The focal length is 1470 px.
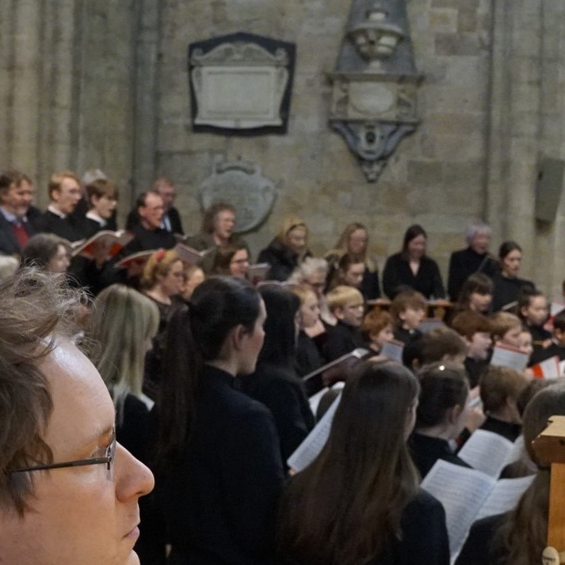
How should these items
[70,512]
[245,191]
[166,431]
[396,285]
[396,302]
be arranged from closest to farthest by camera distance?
[70,512]
[166,431]
[396,302]
[396,285]
[245,191]

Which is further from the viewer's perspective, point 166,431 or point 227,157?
point 227,157

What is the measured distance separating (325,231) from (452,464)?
400 inches

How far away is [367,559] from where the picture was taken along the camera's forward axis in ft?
11.3

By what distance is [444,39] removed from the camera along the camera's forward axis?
1403cm

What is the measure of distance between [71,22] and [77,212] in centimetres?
362

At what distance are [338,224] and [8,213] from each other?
5.74 metres

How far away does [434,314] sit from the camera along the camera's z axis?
10.8m

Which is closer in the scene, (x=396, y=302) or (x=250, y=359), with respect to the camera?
(x=250, y=359)

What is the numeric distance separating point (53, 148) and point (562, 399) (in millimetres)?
9913

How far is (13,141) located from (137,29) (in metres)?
2.69

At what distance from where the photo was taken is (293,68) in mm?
14246

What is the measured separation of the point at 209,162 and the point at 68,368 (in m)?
12.9

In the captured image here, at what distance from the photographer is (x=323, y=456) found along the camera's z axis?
139 inches

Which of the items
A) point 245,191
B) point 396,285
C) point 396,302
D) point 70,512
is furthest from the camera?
point 245,191

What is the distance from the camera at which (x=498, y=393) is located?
5380 mm

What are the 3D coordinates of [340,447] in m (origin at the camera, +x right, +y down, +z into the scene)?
(0.14, 0.39, 3.49)

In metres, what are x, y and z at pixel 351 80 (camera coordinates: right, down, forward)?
(0.66, -1.91, 14.04)

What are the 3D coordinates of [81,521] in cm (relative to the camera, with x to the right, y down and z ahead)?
(-21, 25, 156)

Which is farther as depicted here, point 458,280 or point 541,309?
point 458,280

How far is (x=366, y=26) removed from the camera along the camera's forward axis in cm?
1385

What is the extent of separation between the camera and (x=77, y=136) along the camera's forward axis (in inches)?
522

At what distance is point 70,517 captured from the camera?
5.09 ft
